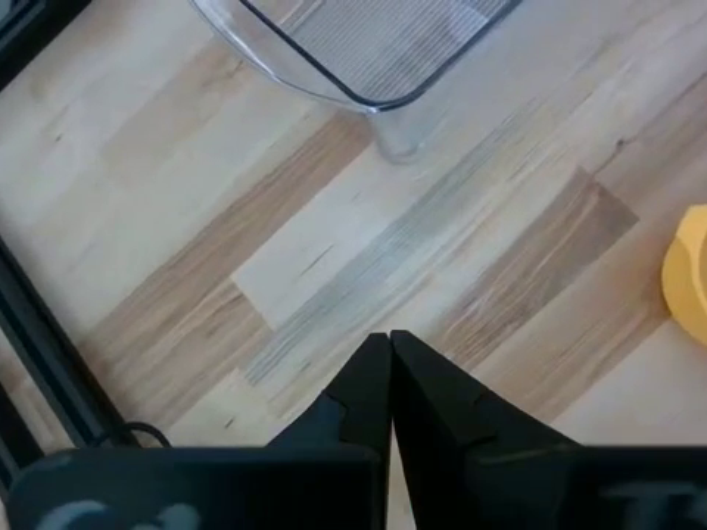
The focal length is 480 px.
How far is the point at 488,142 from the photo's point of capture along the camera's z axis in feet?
0.880

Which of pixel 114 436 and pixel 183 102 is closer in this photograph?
pixel 114 436

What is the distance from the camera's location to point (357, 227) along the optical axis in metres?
0.274

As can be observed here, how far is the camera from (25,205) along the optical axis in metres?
0.317

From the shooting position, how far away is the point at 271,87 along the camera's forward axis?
29.8 centimetres

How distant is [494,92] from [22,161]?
31.4cm

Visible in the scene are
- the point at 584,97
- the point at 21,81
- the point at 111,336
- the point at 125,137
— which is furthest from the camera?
the point at 21,81

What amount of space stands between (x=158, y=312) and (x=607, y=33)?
0.305 metres

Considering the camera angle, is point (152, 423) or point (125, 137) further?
point (125, 137)

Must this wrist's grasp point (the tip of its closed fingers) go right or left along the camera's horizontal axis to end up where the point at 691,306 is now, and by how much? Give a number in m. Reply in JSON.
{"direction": "right", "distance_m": 0.138}

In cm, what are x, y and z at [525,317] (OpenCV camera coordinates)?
(8.9, 2.7, 25.0)

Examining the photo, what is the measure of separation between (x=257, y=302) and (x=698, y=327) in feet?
0.719

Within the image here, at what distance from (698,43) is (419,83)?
148 mm

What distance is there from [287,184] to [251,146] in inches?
1.41

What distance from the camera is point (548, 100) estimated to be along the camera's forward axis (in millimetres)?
266

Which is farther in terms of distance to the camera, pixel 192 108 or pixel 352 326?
pixel 192 108

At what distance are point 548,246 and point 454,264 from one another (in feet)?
0.163

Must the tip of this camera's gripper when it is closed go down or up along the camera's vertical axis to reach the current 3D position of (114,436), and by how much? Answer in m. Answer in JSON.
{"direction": "down", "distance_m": 0.077}

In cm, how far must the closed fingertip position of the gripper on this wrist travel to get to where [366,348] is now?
1.5

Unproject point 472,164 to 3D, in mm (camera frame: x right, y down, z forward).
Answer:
(66, -56, 268)

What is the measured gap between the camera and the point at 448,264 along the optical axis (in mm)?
261

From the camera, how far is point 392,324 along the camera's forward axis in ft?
0.858

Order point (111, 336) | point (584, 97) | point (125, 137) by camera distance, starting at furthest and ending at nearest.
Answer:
point (125, 137) → point (111, 336) → point (584, 97)

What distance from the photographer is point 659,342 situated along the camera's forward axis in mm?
237

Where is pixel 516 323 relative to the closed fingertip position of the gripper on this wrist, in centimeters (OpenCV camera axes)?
(7.7, 1.0, 14.0)

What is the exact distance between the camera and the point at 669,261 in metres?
0.222

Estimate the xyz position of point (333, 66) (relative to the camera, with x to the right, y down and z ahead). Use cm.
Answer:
(-1.2, -12.1, 29.2)
